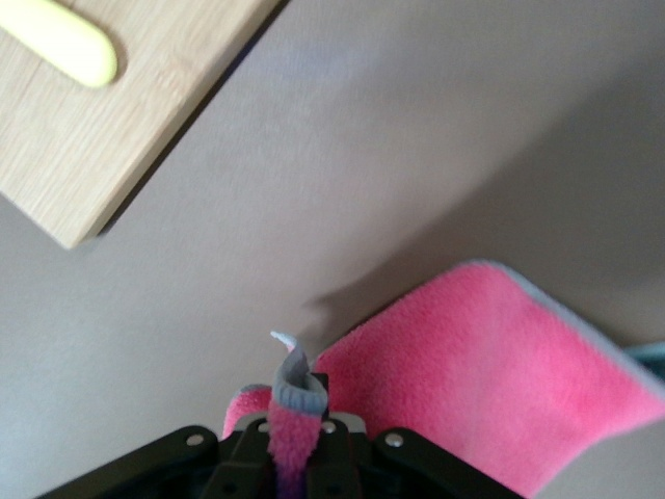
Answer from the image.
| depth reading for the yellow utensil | 157 millimeters |
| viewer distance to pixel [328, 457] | 103 millimeters |
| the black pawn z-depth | No black pawn in view |
